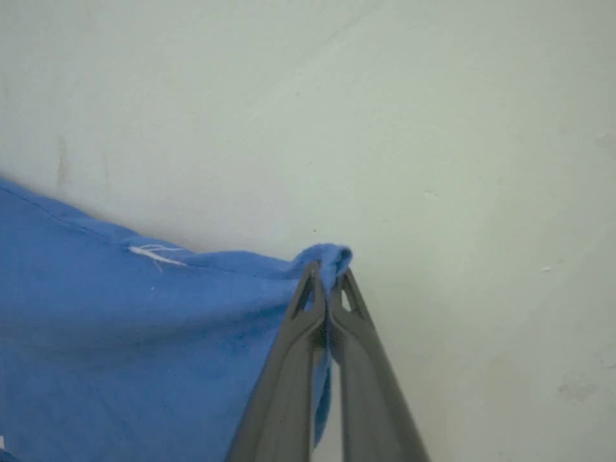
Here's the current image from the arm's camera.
the spot at (x=314, y=189) distance to camera: 5.7 inches
estimated depth of the spot at (x=172, y=210): 6.2 inches
sensor-to-spot at (x=384, y=29) distance: 5.0 inches
range to the spot at (x=222, y=194): 6.0 inches
the spot at (x=72, y=282) distance from lens: 6.2 inches
